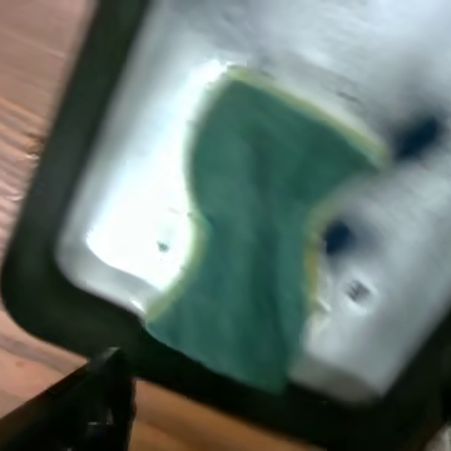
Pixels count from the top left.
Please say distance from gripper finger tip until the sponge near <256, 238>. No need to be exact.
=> Approximately 7 centimeters
